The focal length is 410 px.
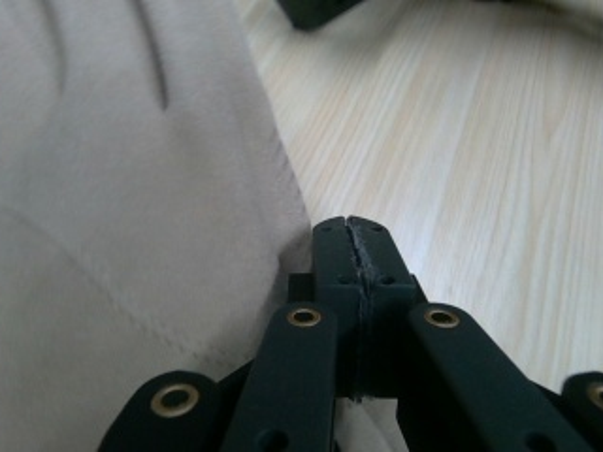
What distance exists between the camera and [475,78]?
18.6 cm

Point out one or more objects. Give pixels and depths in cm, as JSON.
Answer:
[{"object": "glove", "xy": [81, 226], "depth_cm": 11.3}]

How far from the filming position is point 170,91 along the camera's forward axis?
13.9 centimetres

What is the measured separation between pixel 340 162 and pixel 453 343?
9.1 centimetres

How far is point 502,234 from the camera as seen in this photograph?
150mm

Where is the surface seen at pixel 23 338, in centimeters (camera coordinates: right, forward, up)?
(-6.7, 9.8, -2.7)

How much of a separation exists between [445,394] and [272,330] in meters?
0.028

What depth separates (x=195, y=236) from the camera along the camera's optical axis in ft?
0.394

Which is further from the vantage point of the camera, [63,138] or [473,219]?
[473,219]

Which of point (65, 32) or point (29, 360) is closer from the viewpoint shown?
point (29, 360)

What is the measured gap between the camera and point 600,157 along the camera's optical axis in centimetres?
18.5

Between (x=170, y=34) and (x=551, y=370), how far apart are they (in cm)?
17.5

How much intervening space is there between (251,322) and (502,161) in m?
0.129

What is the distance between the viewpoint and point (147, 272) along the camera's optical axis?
4.43 inches

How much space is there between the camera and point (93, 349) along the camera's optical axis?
0.332ft

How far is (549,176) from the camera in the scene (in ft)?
0.559

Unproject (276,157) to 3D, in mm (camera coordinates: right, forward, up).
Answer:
(-9, 139, 23)

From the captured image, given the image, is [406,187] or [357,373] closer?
[357,373]
